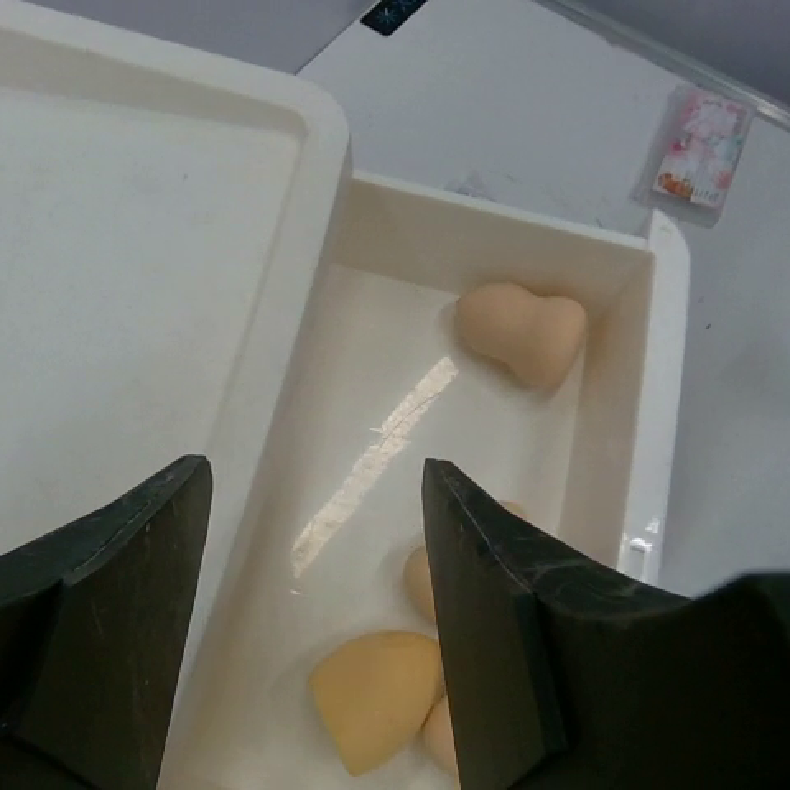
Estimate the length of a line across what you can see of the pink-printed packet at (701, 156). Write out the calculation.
True size: about 6.1 cm
Edges: (657, 141), (735, 169)
Size in pixels = sqrt((735 - 657)^2 + (169 - 141)^2) = 83 px
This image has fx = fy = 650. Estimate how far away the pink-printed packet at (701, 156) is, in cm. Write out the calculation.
Depth = focal length * true size / size in pixels = 650 * 6.1 / 83 = 47.8 cm
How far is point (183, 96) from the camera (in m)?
0.232
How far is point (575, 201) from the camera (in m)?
0.505
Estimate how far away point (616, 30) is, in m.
0.573
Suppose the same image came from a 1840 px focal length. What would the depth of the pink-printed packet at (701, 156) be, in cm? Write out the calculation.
Depth = focal length * true size / size in pixels = 1840 * 6.1 / 83 = 135.2 cm
